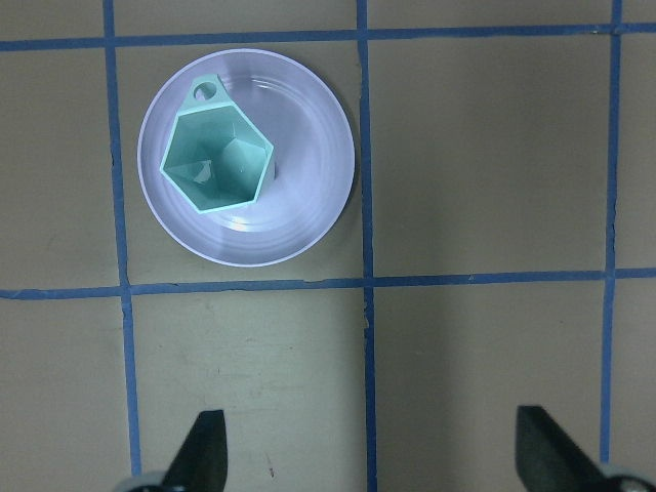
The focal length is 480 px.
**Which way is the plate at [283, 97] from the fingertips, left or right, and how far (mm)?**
left: 60

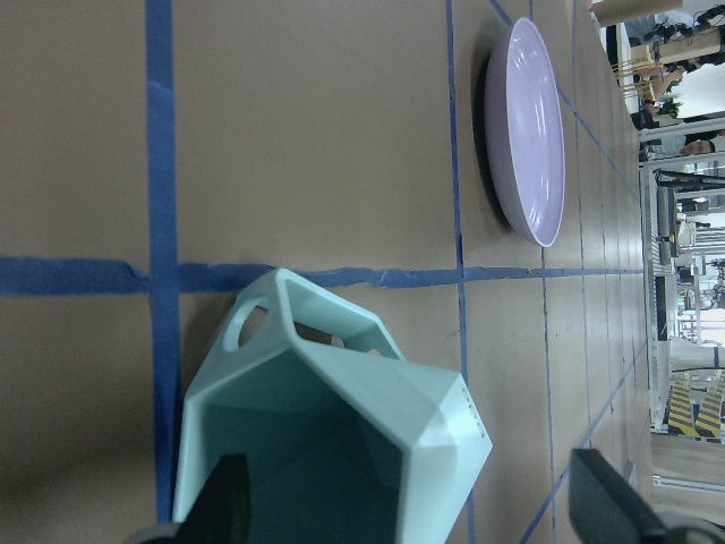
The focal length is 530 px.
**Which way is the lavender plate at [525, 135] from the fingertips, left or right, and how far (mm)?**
right: 139

